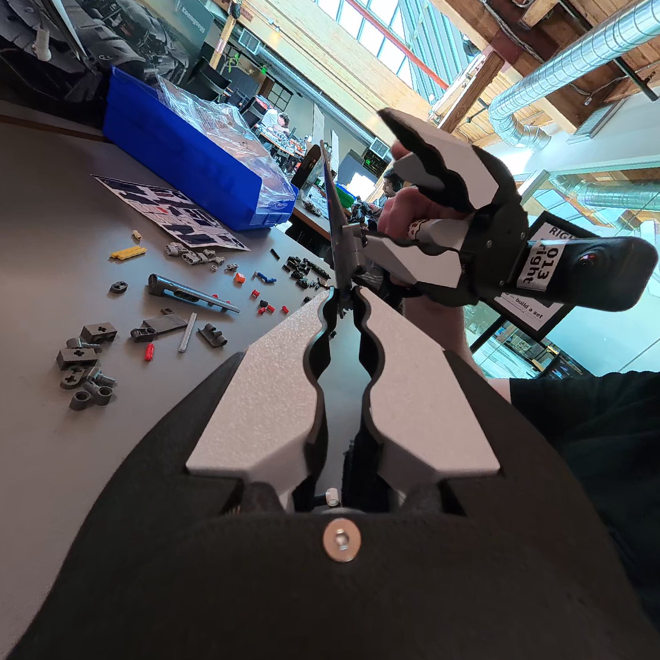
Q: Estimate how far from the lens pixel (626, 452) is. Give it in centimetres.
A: Around 31.8 centimetres.
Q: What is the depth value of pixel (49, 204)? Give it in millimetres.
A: The camera is 304 millimetres from pixel (49, 204).
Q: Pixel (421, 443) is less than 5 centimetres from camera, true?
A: No
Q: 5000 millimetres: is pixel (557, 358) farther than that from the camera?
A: No
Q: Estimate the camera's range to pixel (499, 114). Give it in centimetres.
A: Its depth is about 361.1 centimetres.
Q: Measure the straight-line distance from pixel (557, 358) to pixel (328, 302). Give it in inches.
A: Roughly 128.7 inches in a straight line.
